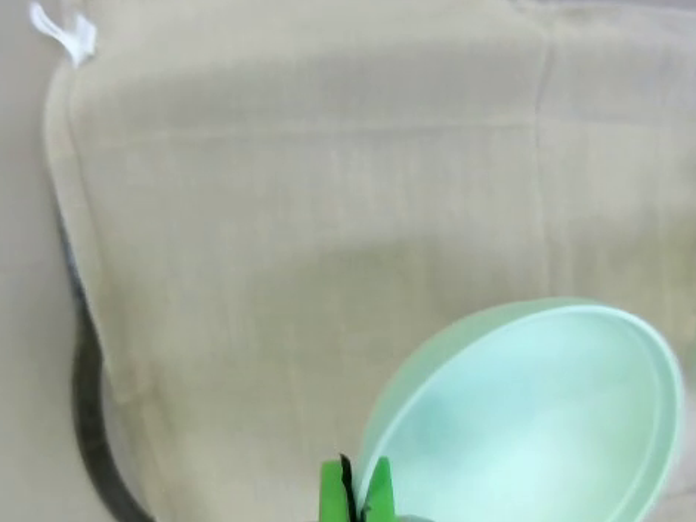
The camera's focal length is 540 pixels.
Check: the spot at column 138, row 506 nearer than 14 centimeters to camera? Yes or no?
No
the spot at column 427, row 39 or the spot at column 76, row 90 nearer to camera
The spot at column 76, row 90
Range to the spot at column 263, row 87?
20.0 centimeters
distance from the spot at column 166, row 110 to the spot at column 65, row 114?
4.1 centimeters
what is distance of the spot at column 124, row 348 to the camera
20.6 centimeters
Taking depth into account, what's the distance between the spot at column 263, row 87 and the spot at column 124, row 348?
11.9 centimeters
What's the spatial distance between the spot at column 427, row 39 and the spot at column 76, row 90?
14.6 centimeters
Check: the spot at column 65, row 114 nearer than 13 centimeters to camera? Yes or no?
No
